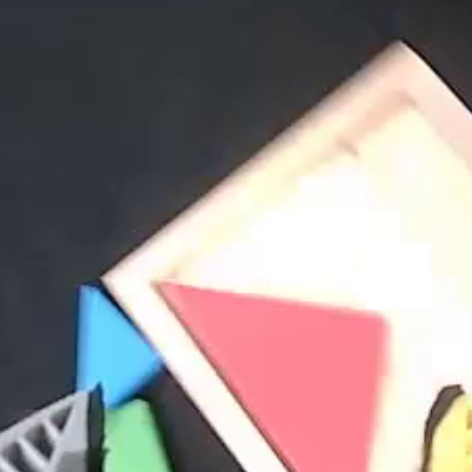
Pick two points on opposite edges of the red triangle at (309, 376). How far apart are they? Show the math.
True size ≈ 5.1 cm
Edges: (250, 419), (385, 322)
Size in the image = √((385 − 250)² + (419 − 322)²) = 166 px
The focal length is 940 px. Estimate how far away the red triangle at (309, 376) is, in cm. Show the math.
Depth = focal length × true size / size in the image = 940 × 5.1 / 166 = 28.9 cm
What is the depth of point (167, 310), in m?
0.305
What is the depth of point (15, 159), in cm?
33.2
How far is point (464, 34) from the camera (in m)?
0.306
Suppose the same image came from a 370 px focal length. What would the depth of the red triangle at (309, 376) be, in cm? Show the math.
Depth = focal length × true size / size in the image = 370 × 5.1 / 166 = 11.4 cm
